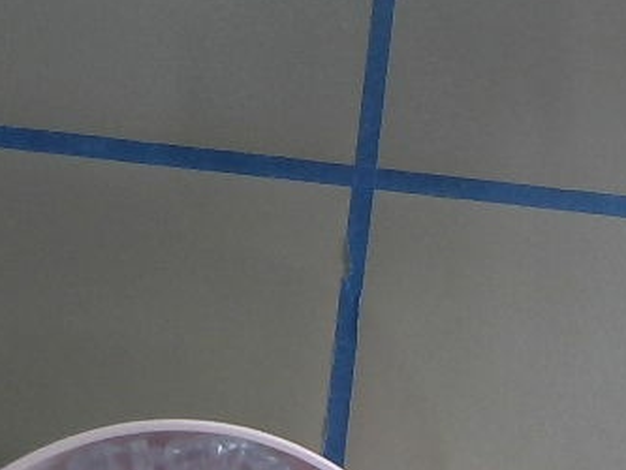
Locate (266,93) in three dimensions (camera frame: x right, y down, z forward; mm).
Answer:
(-21, -65, 393)

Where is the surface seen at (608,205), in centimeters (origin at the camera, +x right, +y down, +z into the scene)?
(13.5, -1.3, 39.4)

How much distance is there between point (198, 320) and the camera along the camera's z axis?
388mm

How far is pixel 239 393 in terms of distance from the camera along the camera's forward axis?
1.272ft

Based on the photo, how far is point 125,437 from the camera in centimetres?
31.8

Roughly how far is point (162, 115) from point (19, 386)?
13.2cm

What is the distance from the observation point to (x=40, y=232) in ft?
1.276

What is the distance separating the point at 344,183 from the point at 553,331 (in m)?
0.115

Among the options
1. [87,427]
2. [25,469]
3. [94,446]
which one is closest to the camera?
[25,469]

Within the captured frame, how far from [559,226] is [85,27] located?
0.234 m

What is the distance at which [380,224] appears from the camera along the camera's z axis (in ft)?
1.284

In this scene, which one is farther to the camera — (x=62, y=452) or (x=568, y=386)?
(x=568, y=386)

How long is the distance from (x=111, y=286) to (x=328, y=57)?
0.141 meters

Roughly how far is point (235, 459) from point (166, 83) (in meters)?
0.170

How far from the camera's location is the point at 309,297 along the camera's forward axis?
390 millimetres

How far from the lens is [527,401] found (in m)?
0.390

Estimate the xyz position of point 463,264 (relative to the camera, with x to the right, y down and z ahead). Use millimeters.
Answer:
(68, 13, 391)

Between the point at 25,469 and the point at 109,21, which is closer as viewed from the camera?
the point at 25,469

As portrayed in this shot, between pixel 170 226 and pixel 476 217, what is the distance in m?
0.138

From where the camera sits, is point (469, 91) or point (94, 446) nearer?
point (94, 446)

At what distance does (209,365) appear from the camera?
38.8cm

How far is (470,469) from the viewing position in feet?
1.273

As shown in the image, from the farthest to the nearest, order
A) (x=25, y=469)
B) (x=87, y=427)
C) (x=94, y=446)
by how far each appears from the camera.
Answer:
(x=87, y=427), (x=94, y=446), (x=25, y=469)
